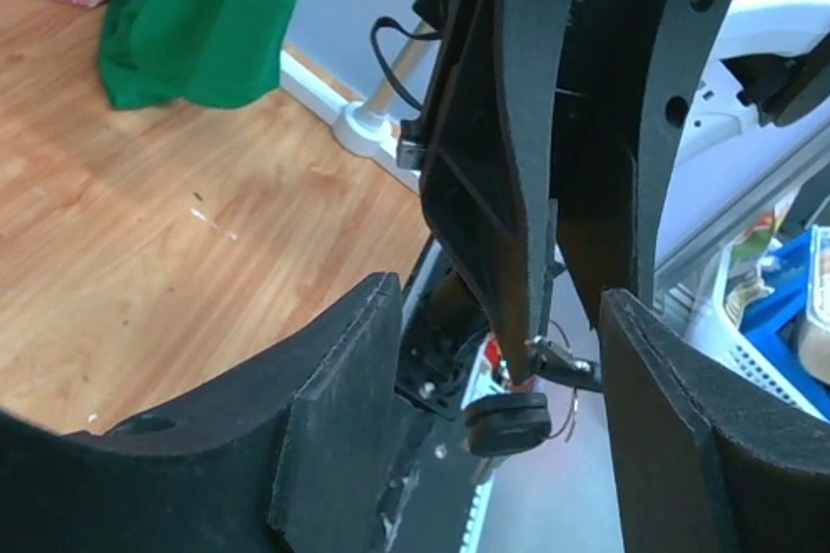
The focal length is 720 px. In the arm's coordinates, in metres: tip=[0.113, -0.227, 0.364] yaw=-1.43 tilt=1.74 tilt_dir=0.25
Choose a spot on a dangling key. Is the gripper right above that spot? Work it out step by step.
Dangling key: pixel (510, 423)
Where the gripper would land: below the picture
Gap right in the picture ≈ 0.037 m
Gap up in the picture ≈ 0.009 m
Picture right, in the arm's axes = (cos(yaw), sin(yaw)) = (cos(-1.43), sin(-1.43)) = (0.140, -0.990)
Picture up, in the arm's axes = (-sin(yaw), cos(yaw)) = (0.990, 0.140)
Move = gap right * picture right + gap up * picture up = 0.037 * (0.140, -0.990) + 0.009 * (0.990, 0.140) = (0.014, -0.035) m
New position = tip + move = (0.113, -0.227) + (0.014, -0.035) = (0.127, -0.262) m
Distance to move = sqrt(0.014^2 + (-0.035)^2) = 0.038 m
Lined up (within 0.02 m)? 0.038 >= 0.02, so no
